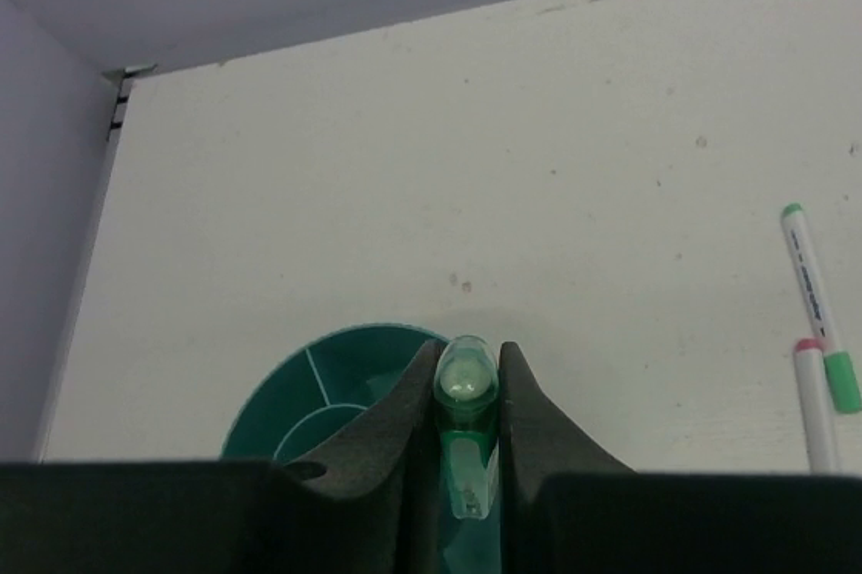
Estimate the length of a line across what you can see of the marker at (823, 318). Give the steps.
Actual size ≈ 12.1 cm
Endpoints: (791, 205), (851, 412)
Size in pixels = √((851 - 791)² + (412 - 205)²) = 216 px
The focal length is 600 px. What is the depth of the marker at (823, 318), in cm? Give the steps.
Distance from the camera = focal length · actual size / size in pixels = 600 · 12.1 / 216 = 33.6 cm
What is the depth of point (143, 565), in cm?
3.1
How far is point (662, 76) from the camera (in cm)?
41.7
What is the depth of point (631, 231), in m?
0.378
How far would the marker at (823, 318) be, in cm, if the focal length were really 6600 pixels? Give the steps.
Distance from the camera = focal length · actual size / size in pixels = 6600 · 12.1 / 216 = 369.7 cm
